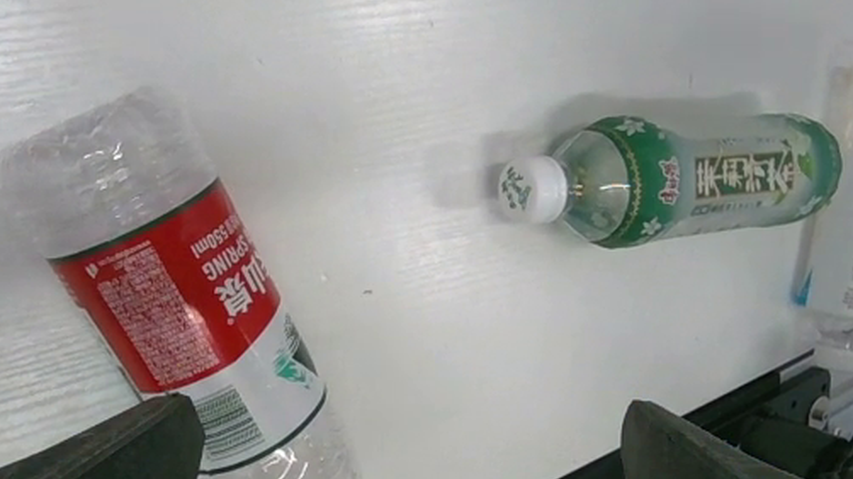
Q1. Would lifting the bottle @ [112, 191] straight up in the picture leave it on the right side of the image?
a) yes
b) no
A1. b

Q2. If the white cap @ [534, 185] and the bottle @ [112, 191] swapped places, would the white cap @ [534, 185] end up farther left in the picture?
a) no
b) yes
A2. b

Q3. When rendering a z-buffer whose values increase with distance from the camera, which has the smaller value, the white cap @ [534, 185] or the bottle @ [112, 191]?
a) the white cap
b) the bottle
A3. b

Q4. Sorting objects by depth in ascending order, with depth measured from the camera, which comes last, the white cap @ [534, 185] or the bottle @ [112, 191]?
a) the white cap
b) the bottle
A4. a

